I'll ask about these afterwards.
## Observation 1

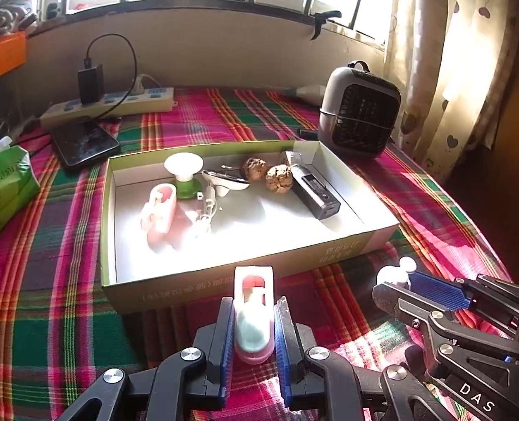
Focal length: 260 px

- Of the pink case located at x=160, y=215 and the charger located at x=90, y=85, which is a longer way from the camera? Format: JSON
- {"result": "charger"}
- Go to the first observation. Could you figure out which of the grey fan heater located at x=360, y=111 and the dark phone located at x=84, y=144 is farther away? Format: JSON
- {"result": "grey fan heater"}
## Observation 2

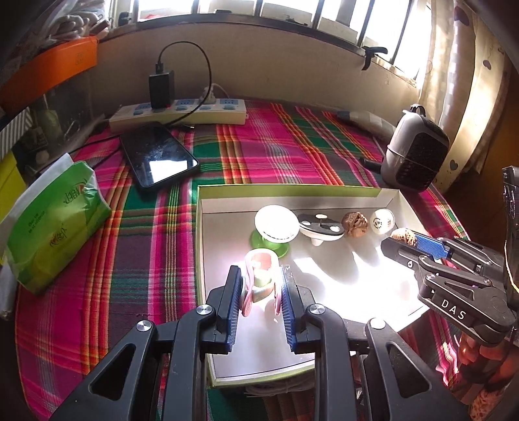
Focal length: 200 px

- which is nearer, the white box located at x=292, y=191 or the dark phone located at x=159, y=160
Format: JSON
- {"result": "white box"}
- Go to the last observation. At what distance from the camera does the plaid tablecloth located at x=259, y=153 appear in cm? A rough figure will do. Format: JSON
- {"result_cm": 27}
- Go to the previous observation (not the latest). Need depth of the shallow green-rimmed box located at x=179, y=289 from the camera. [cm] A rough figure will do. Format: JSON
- {"result_cm": 15}
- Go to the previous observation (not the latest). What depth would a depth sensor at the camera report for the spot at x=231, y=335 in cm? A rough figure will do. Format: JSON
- {"result_cm": 9}
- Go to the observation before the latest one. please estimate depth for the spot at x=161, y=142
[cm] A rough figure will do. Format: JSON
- {"result_cm": 31}
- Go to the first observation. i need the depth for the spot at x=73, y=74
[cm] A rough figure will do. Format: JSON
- {"result_cm": 38}
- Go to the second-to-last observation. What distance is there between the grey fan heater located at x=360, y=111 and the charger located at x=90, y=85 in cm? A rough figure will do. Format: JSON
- {"result_cm": 44}
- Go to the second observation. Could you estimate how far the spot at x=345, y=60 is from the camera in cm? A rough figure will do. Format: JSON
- {"result_cm": 36}
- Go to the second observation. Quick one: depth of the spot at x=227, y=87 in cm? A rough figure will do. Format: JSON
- {"result_cm": 39}
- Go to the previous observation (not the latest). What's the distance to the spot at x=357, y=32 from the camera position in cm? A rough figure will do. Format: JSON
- {"result_cm": 54}
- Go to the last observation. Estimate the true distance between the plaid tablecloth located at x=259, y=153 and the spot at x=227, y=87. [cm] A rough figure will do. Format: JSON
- {"result_cm": 26}
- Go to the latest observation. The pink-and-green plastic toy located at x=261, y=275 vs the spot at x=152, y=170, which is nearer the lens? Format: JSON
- {"result": "pink-and-green plastic toy located at x=261, y=275"}
